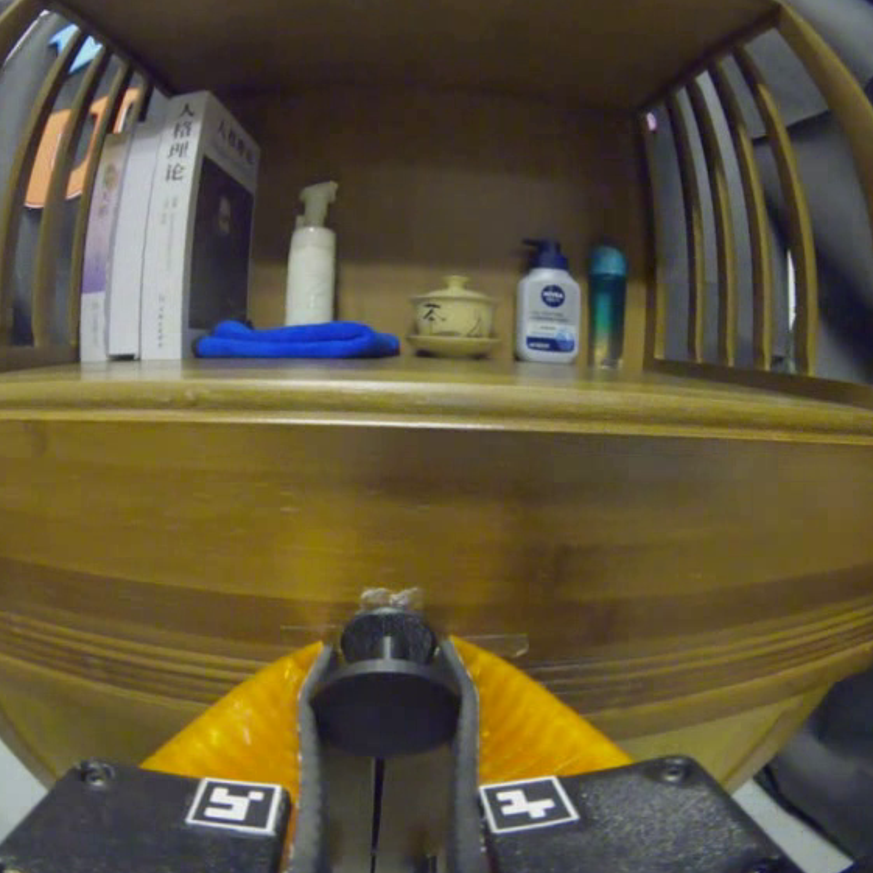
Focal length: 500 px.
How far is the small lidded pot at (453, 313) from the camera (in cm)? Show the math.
True span ≈ 7.4 cm
Edges: (413, 316), (495, 316)
Span in the image = 495 - 413 = 82 px
Distance from the camera = focal length * true span / span in the image = 500 * 7.4 / 82 = 45.1 cm
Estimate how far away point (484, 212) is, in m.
0.47
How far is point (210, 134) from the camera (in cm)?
32.1
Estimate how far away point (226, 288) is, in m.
0.42
